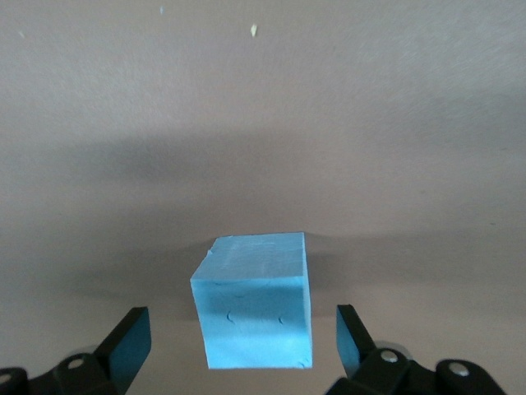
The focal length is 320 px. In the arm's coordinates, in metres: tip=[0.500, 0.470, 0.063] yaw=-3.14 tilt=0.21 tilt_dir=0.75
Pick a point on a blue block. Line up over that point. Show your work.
Blue block: at (249, 283)
Spot straight below the gripper: (244, 314)
Error right in the image ~ 0.004 m
Error up in the image ~ 0.021 m
Image right, in the arm's axes = (cos(yaw), sin(yaw)) = (cos(-3.14), sin(-3.14)) = (-1.000, -0.002)
Image up, in the arm's axes = (-sin(yaw), cos(yaw)) = (0.002, -1.000)
Move = error right * image right + error up * image up = 0.004 * (-1.000, -0.002) + 0.021 * (0.002, -1.000) = (-0.004, -0.021) m
Target = tip + move = (0.500, 0.470) + (-0.004, -0.021) = (0.496, 0.449) m
Length of the move = sqrt((-0.004)**2 + (-0.021)**2) = 0.021 m
Lined up already (within 0.02 m)? 0.021 >= 0.02, so no
